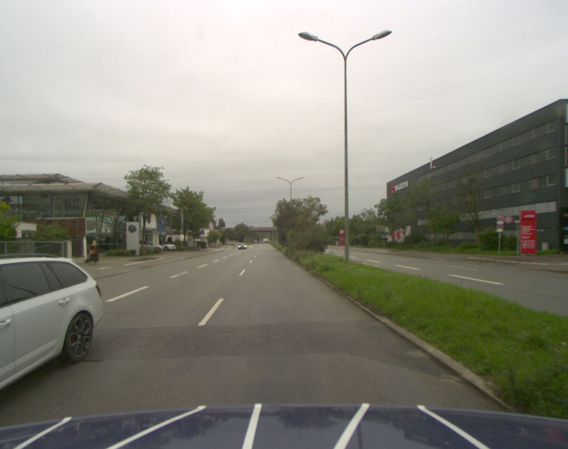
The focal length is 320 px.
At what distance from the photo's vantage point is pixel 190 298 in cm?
930

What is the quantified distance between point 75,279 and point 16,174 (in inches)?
1908

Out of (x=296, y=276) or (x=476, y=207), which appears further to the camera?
(x=476, y=207)

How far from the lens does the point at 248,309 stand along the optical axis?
771 cm

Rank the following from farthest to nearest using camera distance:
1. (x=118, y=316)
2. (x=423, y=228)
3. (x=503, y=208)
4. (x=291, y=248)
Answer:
(x=423, y=228) → (x=503, y=208) → (x=291, y=248) → (x=118, y=316)

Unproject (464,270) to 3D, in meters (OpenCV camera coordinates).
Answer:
(8.72, 2.27, 16.18)

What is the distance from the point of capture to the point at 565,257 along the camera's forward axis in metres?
20.8

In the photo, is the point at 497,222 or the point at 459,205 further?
the point at 459,205

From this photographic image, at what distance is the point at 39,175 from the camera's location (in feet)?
131

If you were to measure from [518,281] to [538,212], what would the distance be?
22.1 m

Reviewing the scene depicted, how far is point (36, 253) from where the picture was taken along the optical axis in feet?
67.6

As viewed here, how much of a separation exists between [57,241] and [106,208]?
15734 millimetres

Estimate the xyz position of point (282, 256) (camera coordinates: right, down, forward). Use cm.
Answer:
(-28, 286, 2789)

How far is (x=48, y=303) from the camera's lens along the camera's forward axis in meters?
3.56

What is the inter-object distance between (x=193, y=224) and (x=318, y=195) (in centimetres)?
3079

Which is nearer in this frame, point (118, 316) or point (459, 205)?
point (118, 316)

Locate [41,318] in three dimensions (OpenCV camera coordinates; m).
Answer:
(-2.76, 1.06, 3.32)

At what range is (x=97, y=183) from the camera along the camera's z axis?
28672 millimetres

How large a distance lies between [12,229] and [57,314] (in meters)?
24.5

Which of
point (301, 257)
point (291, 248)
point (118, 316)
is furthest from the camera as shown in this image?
point (291, 248)

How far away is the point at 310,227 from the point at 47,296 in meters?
24.0

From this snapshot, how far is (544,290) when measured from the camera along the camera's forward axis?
9836 millimetres

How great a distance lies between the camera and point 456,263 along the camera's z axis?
65.7 feet
